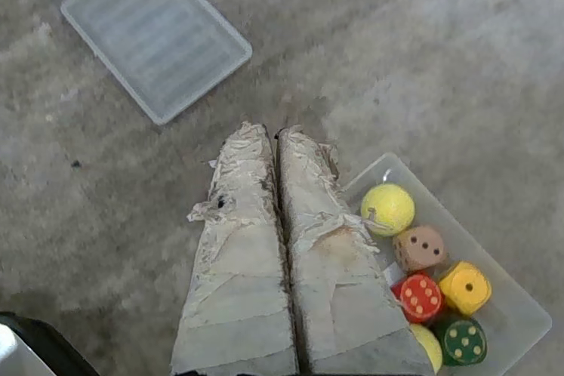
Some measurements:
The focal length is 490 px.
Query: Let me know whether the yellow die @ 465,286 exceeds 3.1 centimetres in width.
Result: yes
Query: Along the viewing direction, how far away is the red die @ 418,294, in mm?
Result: 570
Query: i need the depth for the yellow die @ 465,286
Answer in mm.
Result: 570
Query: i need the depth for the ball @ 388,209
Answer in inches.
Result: 23
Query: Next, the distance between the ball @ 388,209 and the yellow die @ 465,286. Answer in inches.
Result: 5
